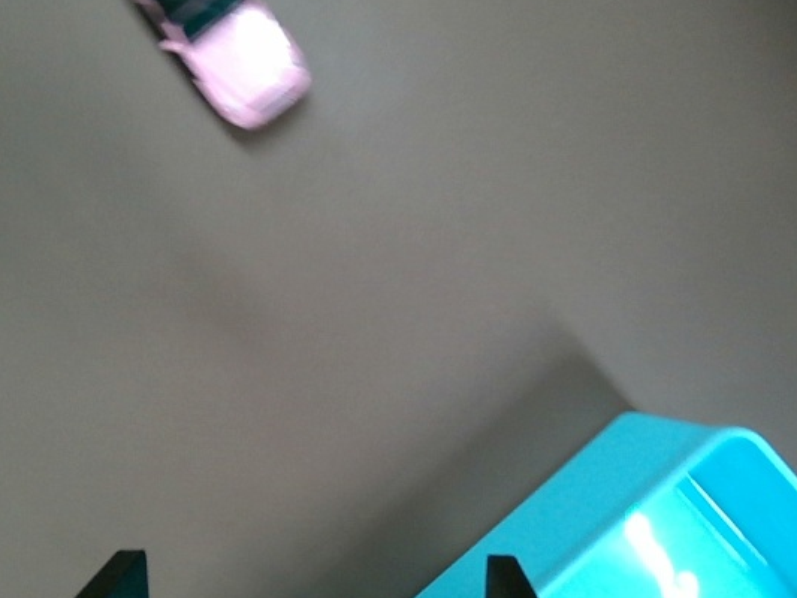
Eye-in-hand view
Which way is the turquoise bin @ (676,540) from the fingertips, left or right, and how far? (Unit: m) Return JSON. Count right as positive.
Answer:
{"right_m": 0.21}
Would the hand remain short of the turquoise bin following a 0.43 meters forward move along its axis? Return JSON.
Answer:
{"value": false}
